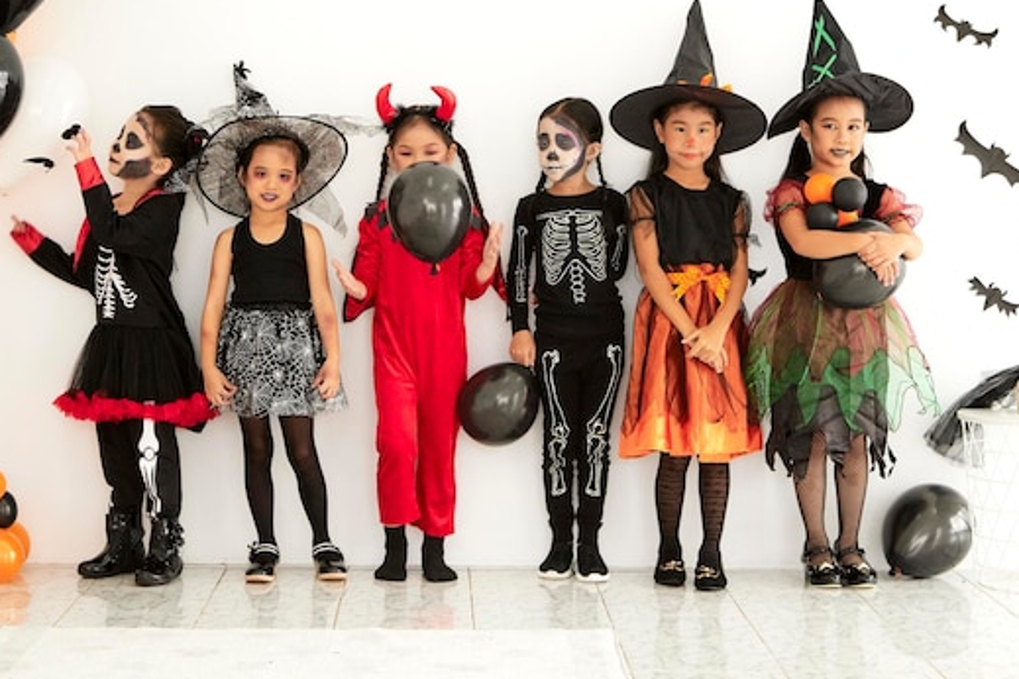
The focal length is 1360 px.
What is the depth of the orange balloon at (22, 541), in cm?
374.8
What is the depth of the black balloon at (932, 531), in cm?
368.9
